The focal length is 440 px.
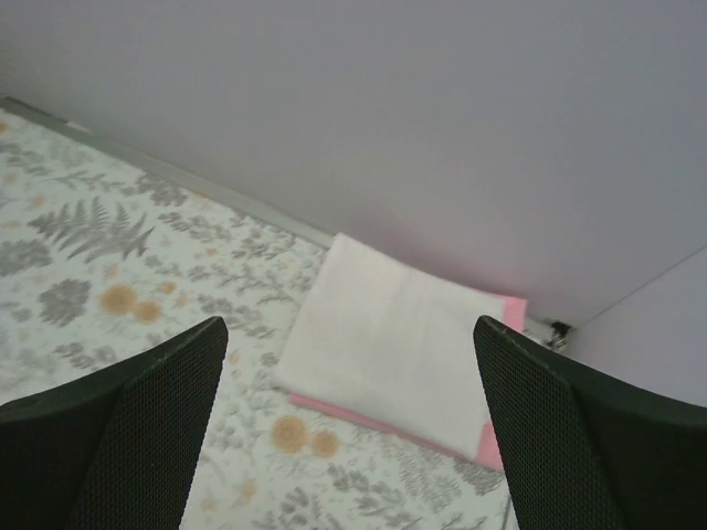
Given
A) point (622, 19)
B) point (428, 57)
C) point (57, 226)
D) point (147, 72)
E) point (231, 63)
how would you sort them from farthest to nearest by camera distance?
point (57, 226) > point (147, 72) > point (231, 63) > point (428, 57) > point (622, 19)

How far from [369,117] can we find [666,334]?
0.344 meters

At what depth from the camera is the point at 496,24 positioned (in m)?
0.306

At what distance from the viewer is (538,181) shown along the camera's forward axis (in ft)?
1.326

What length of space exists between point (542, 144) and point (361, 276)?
26.4 centimetres

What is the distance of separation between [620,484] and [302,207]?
0.545 meters

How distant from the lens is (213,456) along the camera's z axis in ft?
1.481

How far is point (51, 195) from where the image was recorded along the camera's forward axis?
22.85 inches

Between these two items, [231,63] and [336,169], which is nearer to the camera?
[231,63]

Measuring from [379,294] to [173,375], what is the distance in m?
0.445

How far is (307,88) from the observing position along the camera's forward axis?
418 millimetres

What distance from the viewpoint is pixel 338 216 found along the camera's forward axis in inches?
22.65

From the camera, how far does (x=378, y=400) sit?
1.571 feet

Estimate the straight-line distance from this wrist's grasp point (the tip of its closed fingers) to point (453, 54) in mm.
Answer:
276

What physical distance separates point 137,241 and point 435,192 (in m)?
0.385

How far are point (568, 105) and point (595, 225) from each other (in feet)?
0.463

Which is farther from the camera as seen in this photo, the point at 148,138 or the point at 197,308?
the point at 148,138

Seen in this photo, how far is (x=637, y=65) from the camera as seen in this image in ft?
0.957

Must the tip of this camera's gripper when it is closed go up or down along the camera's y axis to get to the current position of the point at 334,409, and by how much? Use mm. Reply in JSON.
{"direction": "down", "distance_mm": 134}

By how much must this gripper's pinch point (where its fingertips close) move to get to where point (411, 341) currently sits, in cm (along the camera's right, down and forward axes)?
(7.0, 6.7, 37.1)

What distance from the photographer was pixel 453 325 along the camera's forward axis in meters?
0.535

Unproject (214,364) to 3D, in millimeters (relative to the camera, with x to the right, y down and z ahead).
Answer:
(-43, 30, 135)

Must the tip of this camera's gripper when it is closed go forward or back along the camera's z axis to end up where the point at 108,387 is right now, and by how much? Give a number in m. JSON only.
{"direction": "back", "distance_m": 0.064}

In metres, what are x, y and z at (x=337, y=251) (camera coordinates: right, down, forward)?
(-0.021, -0.024, 0.552)

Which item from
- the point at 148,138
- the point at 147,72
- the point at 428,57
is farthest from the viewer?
the point at 148,138

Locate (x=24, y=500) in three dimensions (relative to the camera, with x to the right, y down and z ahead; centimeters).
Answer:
(-4.7, 3.3, 6.2)

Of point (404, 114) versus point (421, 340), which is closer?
point (404, 114)
